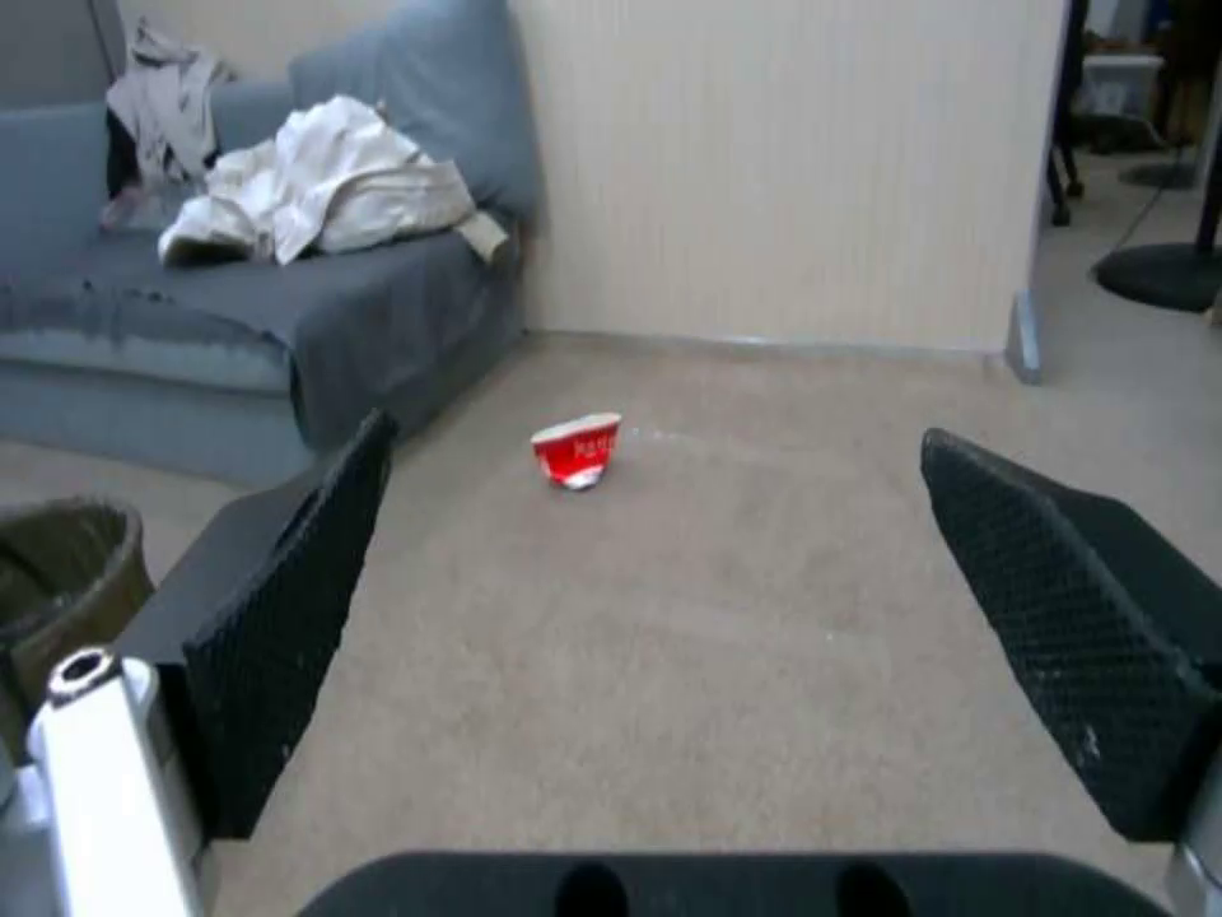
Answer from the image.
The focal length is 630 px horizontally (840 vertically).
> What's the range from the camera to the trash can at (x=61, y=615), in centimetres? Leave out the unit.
49.0
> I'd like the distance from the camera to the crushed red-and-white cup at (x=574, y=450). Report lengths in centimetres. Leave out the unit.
108.8
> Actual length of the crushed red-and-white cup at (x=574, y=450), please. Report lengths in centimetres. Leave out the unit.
13.3
